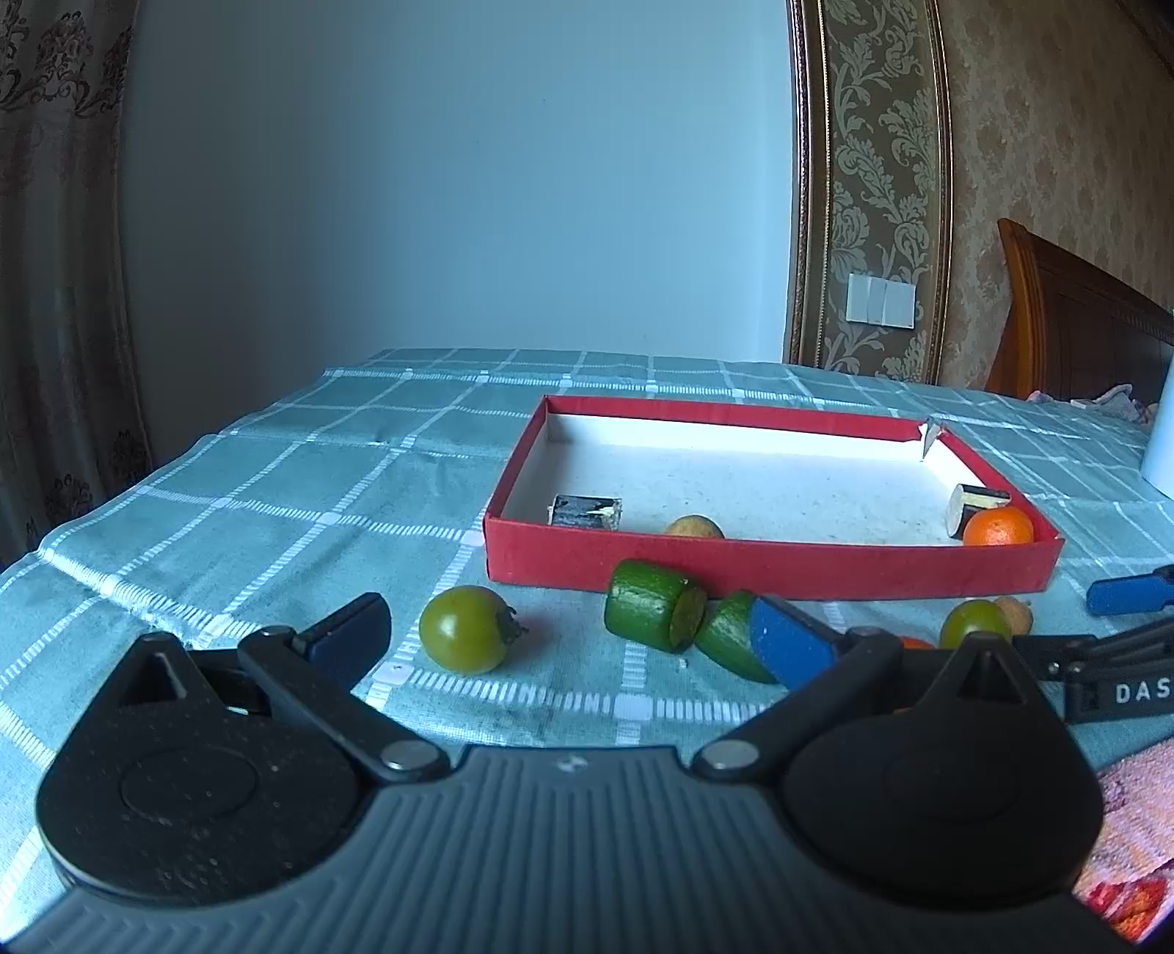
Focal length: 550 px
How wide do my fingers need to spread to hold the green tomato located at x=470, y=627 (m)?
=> 0.033 m.
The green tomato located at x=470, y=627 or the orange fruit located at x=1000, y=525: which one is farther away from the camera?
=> The orange fruit.
